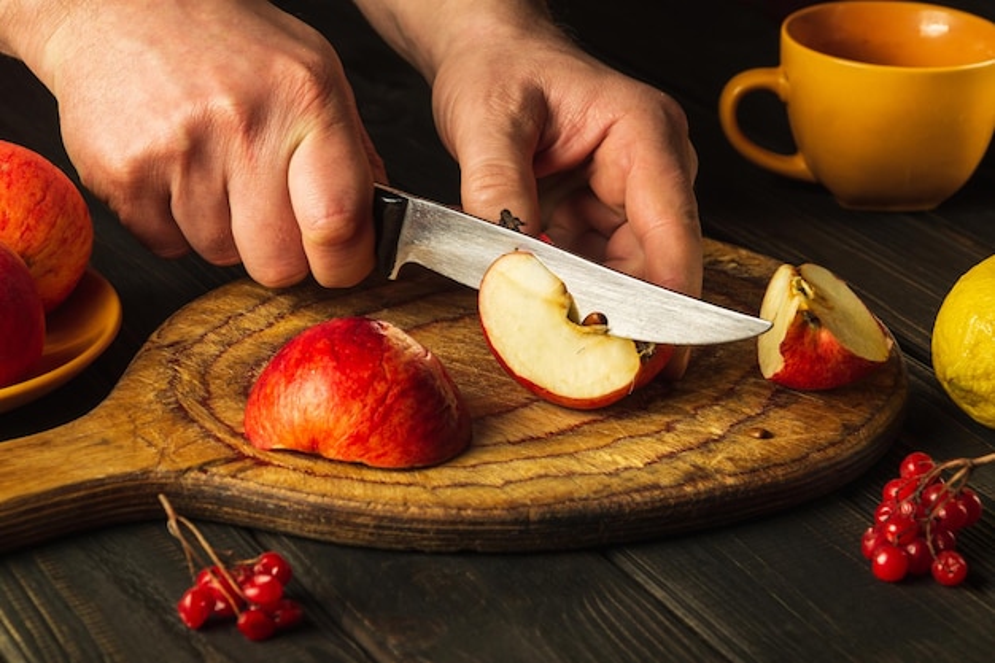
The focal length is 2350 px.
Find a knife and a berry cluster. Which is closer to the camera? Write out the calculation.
Knife: pixel (580, 277), depth ≈ 78.1 cm
Berry cluster: pixel (234, 587), depth ≈ 67.1 cm
Comparison: 67.1 < 78.1
Answer: berry cluster
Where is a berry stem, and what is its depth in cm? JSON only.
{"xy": [193, 554], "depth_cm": 69.9}
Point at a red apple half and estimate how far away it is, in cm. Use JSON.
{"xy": [358, 398], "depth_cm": 72.7}
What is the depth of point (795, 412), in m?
0.78
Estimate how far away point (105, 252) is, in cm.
90.6
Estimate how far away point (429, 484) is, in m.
0.72
